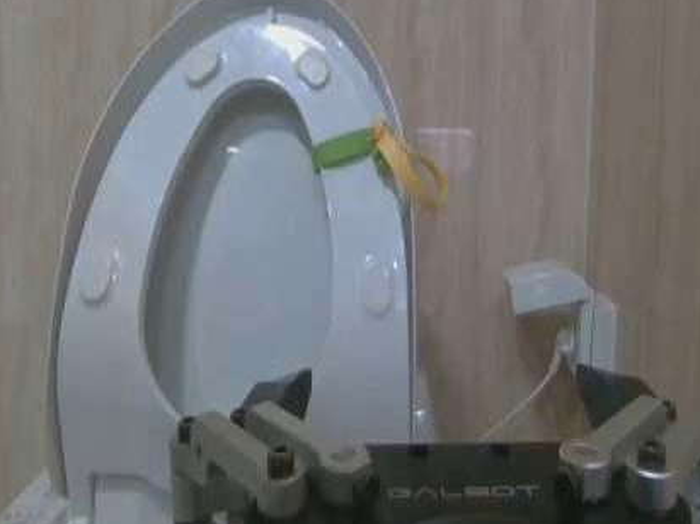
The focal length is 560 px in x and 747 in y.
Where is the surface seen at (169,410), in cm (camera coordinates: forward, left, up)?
(60.0, 18.1, -11.3)

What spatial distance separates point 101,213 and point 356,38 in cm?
31.9

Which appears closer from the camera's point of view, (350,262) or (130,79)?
(350,262)

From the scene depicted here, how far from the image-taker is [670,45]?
0.592m

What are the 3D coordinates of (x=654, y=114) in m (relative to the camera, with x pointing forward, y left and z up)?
(0.633, -0.378, 0.137)

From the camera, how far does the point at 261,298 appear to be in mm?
666

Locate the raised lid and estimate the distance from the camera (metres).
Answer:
[242, 259], 0.672 metres

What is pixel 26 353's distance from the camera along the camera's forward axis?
960 millimetres

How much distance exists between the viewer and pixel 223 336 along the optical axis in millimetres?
667

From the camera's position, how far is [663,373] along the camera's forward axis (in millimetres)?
610

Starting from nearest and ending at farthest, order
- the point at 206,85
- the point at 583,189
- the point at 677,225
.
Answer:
the point at 677,225
the point at 206,85
the point at 583,189

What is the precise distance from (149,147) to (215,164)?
7.2cm

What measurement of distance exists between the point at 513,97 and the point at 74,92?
718 mm

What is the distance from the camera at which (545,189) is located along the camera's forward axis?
2.825 ft

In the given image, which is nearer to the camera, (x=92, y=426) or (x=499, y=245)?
(x=92, y=426)

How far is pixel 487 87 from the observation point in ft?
2.862

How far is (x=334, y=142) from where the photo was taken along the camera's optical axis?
2.023ft

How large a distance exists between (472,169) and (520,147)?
83 mm
